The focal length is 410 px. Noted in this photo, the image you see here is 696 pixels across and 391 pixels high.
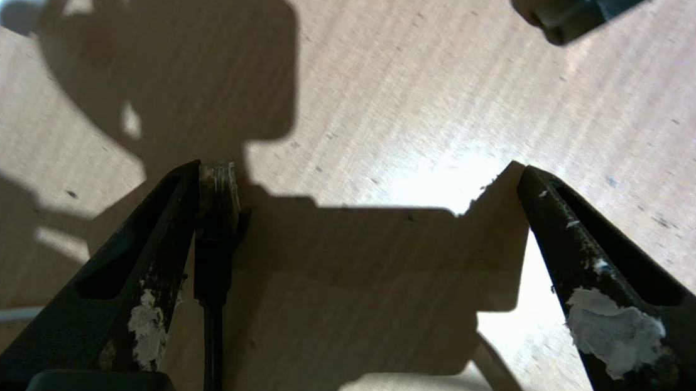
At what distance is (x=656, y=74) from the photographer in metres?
0.13

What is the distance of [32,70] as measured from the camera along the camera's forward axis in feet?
0.40

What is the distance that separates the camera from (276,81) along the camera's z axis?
0.409 feet

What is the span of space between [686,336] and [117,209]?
14.4 centimetres

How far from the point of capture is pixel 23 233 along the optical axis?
128 millimetres

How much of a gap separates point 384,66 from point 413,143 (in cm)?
2.5

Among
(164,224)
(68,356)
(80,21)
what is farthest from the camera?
(80,21)

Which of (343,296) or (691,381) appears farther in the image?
(343,296)

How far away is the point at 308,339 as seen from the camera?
0.13m

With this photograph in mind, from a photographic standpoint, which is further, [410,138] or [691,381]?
[410,138]

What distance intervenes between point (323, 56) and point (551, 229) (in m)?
0.08

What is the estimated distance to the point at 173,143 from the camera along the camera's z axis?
0.13 meters

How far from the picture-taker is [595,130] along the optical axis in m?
0.13

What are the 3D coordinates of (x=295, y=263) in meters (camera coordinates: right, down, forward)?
(-0.017, 0.022, 0.132)

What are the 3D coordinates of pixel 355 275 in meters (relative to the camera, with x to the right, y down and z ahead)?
(0.002, 0.026, 0.132)

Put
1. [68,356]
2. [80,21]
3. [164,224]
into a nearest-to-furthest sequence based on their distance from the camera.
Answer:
[68,356], [164,224], [80,21]

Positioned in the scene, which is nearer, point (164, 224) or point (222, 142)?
point (164, 224)

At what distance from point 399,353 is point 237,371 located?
5.4 centimetres

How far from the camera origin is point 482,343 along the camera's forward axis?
5.34 inches

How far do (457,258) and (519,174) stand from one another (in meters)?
0.03

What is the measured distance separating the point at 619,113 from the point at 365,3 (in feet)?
0.27

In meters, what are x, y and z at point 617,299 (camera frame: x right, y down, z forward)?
(0.050, 0.019, 0.078)

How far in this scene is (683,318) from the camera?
7.1 centimetres
